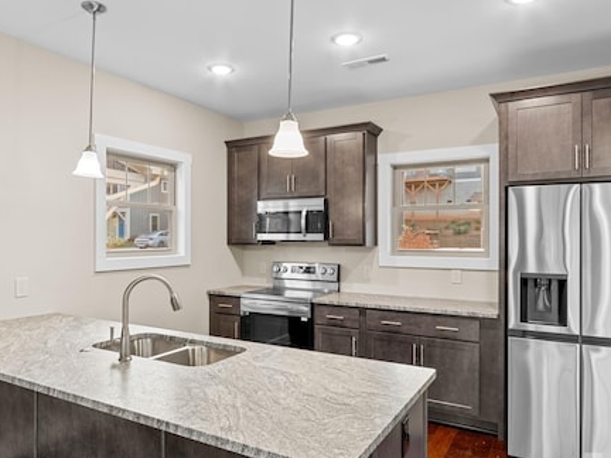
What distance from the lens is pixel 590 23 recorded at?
2.82 m

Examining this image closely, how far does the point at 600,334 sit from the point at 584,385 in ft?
1.05

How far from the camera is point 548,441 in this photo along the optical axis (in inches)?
117

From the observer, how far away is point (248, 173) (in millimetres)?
4639

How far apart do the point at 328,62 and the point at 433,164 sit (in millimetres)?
1390

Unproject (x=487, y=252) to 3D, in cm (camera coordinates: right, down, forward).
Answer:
(148, 19, 393)

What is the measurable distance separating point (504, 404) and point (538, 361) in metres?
0.44

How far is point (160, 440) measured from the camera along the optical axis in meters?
1.67

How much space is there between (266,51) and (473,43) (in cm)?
134

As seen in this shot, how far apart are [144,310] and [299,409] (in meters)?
2.68

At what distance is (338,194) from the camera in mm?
4190

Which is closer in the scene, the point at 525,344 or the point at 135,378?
the point at 135,378

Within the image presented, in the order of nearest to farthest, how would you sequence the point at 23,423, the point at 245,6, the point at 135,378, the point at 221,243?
1. the point at 135,378
2. the point at 23,423
3. the point at 245,6
4. the point at 221,243

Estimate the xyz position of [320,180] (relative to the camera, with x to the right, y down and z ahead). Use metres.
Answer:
(0.13, -0.44, 4.27)

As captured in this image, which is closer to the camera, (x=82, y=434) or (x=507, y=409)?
(x=82, y=434)

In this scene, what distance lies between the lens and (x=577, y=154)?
3.04m

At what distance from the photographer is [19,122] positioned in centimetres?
287

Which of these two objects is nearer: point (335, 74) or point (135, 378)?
point (135, 378)

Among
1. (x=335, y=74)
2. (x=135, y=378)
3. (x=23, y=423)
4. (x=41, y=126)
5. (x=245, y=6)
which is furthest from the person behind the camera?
(x=335, y=74)

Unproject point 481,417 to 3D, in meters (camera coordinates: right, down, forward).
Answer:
(1.25, 1.35, 3.39)

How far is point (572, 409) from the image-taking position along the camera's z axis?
291cm

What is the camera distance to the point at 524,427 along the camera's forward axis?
9.95 ft

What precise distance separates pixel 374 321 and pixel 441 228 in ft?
3.56
